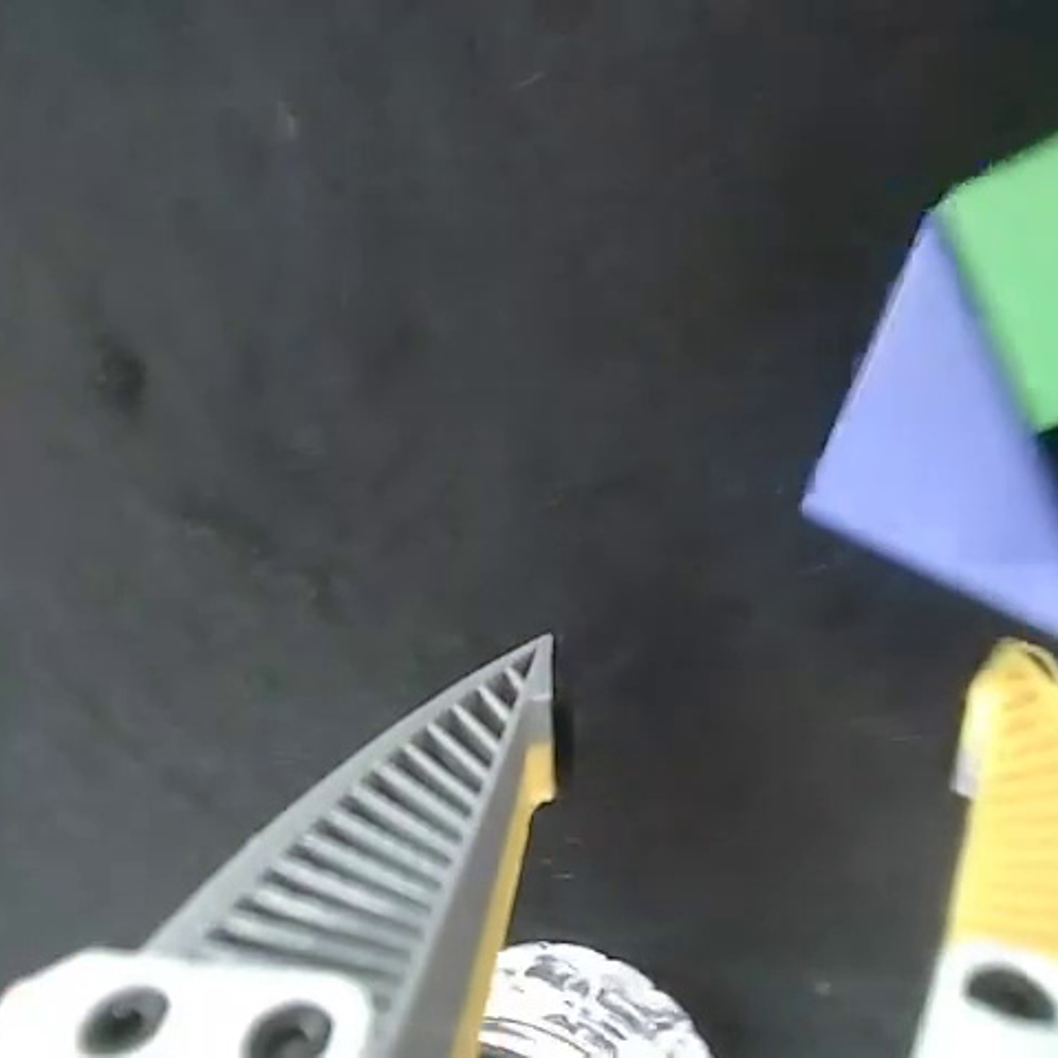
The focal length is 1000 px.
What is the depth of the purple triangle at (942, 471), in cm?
14.7
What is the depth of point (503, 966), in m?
0.198
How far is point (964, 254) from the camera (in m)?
0.139
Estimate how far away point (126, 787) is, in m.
0.229
